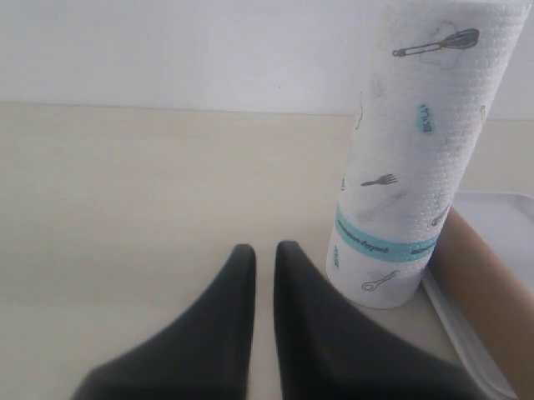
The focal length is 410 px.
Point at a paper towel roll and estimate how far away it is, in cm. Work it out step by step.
Pixel: (409, 150)
Edges: (357, 116), (469, 161)
Apparent size = √((469 - 357)² + (161 - 116)²) = 121 px
Physical size ≈ 7.9 cm
Distance = focal length · physical size / apparent size = 410 · 7.9 / 121 = 26.8 cm
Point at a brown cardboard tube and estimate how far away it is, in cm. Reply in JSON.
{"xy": [489, 283], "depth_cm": 31.0}
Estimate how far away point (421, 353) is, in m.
0.063
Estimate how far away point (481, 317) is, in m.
0.314
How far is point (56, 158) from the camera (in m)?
0.513
